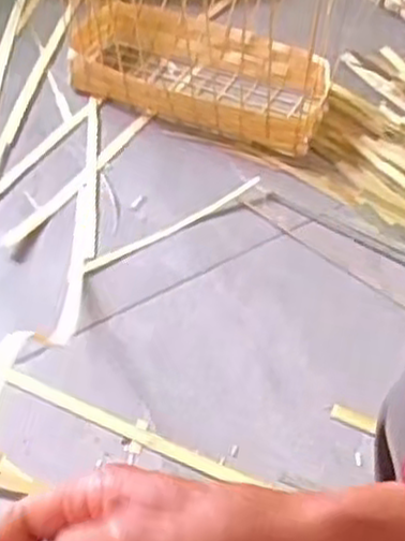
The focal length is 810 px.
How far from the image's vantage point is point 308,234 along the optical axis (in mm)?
1170

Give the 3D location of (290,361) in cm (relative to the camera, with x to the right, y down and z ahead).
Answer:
(11.0, 11.4, 100.4)

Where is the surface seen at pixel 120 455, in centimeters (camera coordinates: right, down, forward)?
(-9.3, 21.0, 91.0)

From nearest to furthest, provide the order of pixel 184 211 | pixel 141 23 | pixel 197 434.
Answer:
pixel 197 434 < pixel 184 211 < pixel 141 23

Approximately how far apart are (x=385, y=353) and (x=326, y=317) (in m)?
0.092

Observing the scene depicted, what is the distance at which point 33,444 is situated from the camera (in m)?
0.922

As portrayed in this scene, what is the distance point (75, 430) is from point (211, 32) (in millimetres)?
786

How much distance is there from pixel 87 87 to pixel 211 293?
492mm

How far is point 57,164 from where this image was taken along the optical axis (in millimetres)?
1256

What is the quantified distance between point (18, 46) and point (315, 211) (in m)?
0.682

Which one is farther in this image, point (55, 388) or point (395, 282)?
point (395, 282)

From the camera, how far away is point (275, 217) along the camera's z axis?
1.191 m

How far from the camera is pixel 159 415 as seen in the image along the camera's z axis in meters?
0.938

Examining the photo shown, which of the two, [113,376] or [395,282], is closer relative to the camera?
[113,376]

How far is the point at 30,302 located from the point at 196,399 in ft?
0.897

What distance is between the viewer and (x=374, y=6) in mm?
1559

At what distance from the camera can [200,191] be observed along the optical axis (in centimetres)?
124.3

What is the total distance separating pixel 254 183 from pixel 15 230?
0.364 meters

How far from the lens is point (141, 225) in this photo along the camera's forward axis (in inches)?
47.07

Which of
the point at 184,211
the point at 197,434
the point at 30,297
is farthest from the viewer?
the point at 184,211

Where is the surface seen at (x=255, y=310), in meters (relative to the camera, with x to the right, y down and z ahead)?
(0.070, 0.054, 1.064)

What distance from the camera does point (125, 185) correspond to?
1234 mm

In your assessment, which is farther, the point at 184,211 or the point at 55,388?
the point at 184,211
